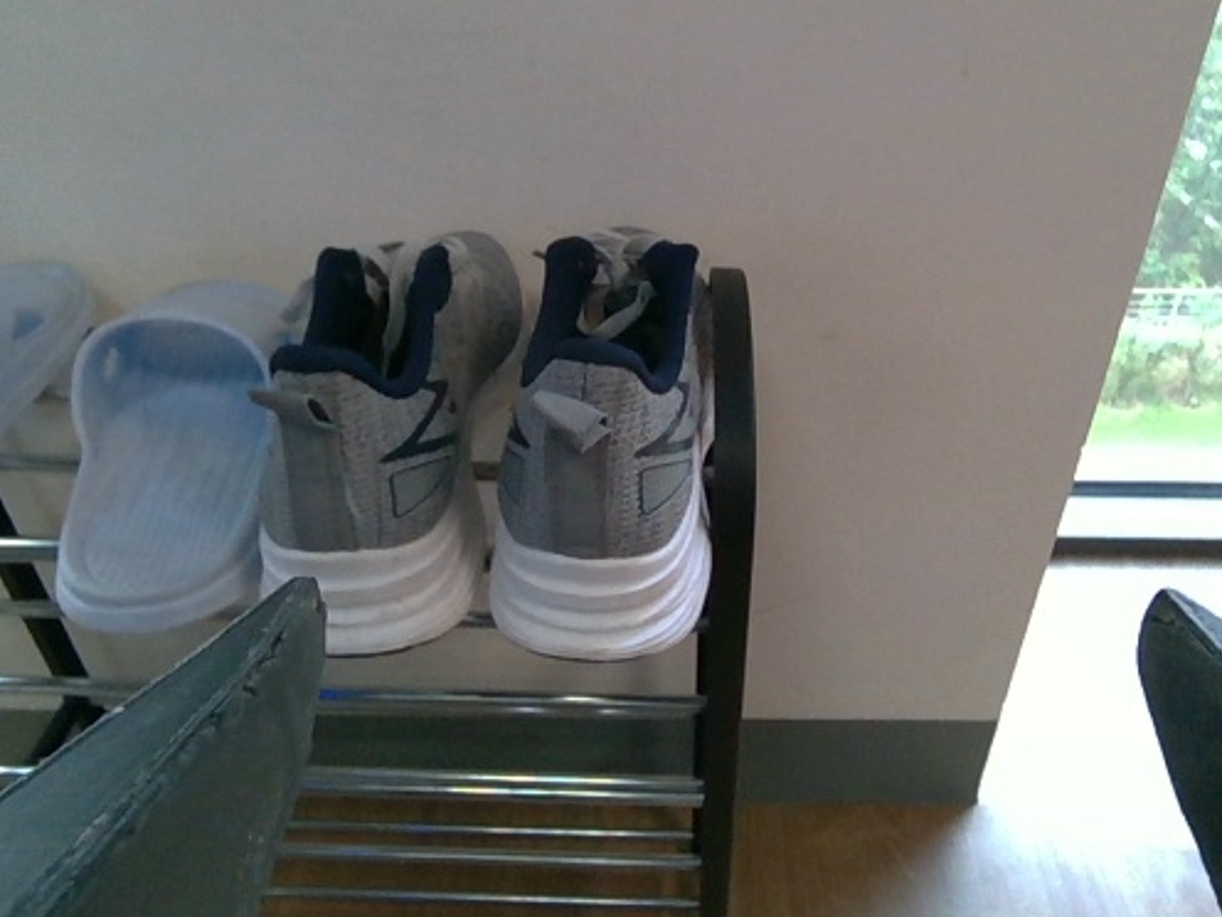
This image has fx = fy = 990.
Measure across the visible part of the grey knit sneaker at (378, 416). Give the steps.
Physical span ≈ 17.1 cm
Edges: (342, 651), (405, 244)
Apparent span = √((405 − 342)² + (651 − 244)²) = 412 px
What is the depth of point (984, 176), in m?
0.525
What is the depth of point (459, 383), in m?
0.381
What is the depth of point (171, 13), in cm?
48.2
